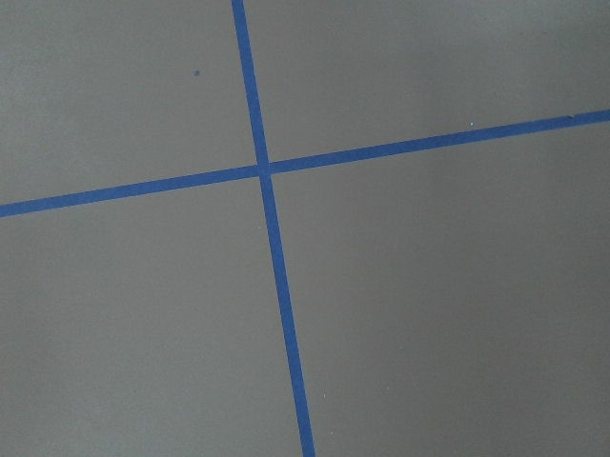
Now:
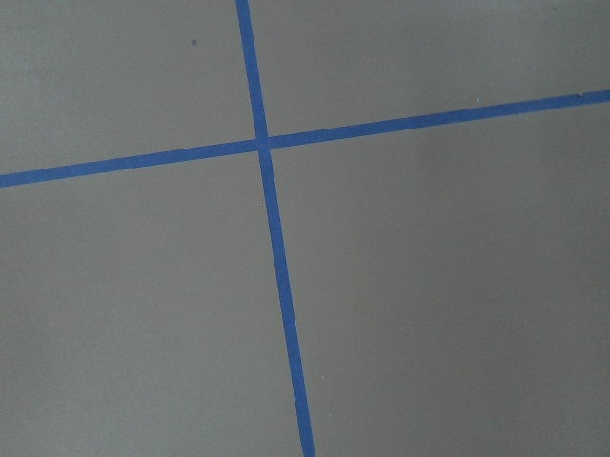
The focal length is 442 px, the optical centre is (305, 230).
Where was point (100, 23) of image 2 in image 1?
[107, 56]
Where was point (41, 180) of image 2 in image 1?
[52, 207]
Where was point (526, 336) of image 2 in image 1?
[524, 353]
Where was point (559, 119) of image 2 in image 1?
[551, 140]
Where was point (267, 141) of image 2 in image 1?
[268, 166]
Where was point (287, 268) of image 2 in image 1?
[288, 288]
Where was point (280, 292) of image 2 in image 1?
[282, 312]
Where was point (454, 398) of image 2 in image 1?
[453, 414]
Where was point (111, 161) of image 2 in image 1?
[119, 188]
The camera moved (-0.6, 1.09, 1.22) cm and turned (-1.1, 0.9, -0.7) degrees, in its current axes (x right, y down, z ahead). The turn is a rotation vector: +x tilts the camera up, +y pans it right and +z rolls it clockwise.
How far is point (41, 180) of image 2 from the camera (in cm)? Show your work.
Match in image 1: (52, 207)
Lens distortion: small
Without the rotation = (52, 207) rotated by (1.1, -0.9, 0.7) degrees = (43, 195)
Shift in y = 195 - 180 = 15 px
Pixels from centre = 195 - 230 = -35 px
Depth = (focal length × move down - pixels from centre × move ahead) / shift = (442 × 1.09 - (-35) × 1.22) / 15 = (481.78 - (-42.7)) / 15 = 524.48 / 15 = 35.0 cm
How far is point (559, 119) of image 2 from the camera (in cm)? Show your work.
Match in image 1: (551, 140)
Lens distortion: small
Without the rotation = (551, 140) rotated by (1.1, -0.9, 0.7) degrees = (544, 135)
Shift in y = 135 - 119 = 16 px
Pixels from centre = 135 - 230 = -95 px
Depth = (focal length × move down - pixels from centre × move ahead) / shift = (442 × 1.09 - (-95) × 1.22) / 16 = (481.78 - (-115.9)) / 16 = 597.68 / 16 = 37.4 cm
